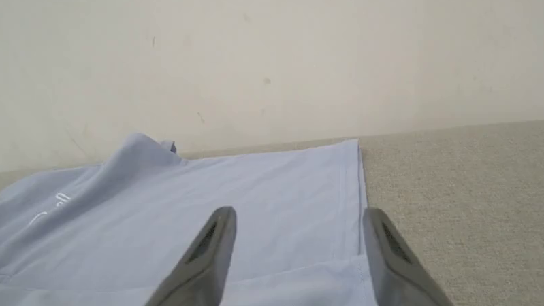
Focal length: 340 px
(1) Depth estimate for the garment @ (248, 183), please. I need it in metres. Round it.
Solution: Roughly 0.35 metres.
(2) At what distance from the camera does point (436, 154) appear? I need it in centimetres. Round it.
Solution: Maybe 34 centimetres.
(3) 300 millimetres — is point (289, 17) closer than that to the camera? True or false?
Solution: False.
